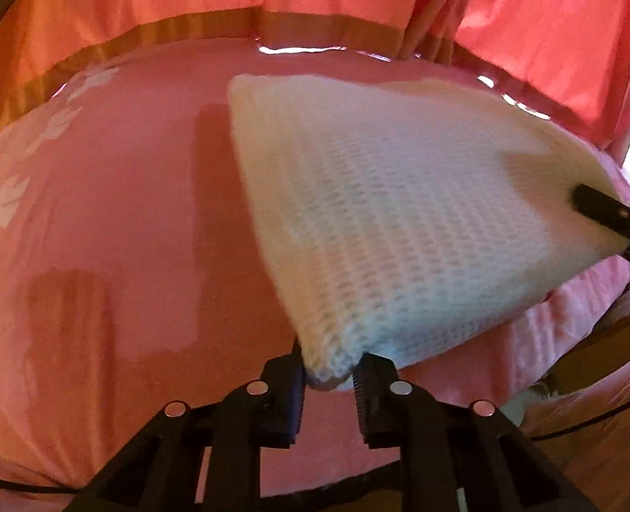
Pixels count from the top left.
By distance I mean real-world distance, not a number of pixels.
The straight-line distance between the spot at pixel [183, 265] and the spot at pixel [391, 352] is 0.132 m.
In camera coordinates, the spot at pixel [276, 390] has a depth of 0.075 m.
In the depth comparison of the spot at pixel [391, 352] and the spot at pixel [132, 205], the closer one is the spot at pixel [391, 352].
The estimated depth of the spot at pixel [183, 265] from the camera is 0.161 m.
